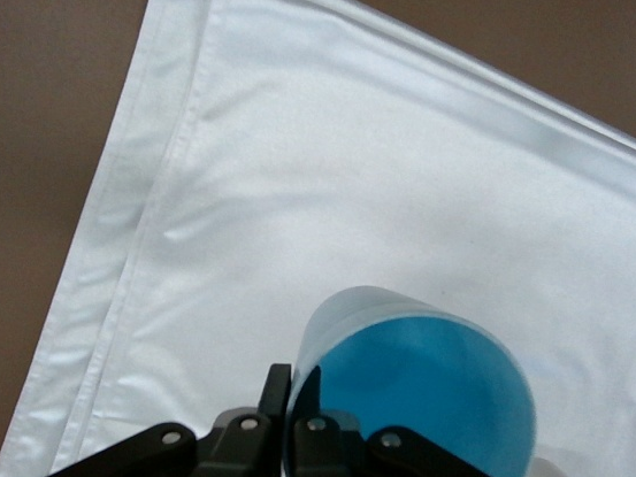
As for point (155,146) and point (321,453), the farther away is point (155,146).
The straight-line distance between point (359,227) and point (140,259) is 167 mm.
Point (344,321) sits 174 mm from the camera.
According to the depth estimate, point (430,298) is 366 mm from the camera.
